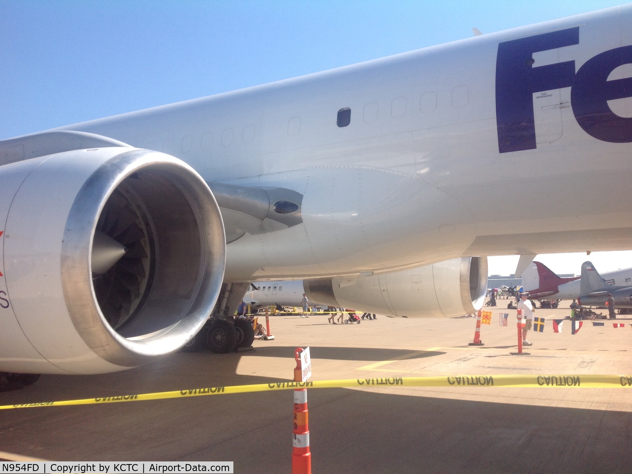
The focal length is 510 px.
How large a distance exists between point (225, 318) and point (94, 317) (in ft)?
20.6

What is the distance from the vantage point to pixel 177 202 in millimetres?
4559

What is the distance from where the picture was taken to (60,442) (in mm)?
4250

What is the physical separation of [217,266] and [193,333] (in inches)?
26.2

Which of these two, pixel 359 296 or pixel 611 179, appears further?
pixel 359 296

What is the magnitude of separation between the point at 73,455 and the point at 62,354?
1.00 metres

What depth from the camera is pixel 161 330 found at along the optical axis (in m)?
4.02

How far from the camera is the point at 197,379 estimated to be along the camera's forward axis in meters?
6.85

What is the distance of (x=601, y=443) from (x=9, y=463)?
4.44 meters

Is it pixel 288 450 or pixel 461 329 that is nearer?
pixel 288 450

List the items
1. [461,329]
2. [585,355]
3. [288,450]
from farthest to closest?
[461,329], [585,355], [288,450]

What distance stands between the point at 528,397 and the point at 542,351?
4.61 metres

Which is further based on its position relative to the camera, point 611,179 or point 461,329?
point 461,329

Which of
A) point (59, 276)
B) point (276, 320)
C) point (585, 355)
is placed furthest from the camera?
point (276, 320)

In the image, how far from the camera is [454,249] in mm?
5613

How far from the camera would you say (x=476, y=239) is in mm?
5418

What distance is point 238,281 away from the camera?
7203mm

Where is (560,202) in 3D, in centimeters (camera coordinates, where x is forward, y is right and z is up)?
(474, 226, 32)

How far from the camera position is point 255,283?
1100 inches

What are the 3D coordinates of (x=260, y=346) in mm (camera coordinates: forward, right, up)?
(11140, -1209, -2385)

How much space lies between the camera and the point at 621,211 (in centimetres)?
458

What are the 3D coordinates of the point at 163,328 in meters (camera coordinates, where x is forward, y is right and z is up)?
(4.07, -1.21, -0.73)

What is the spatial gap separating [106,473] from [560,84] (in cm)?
483
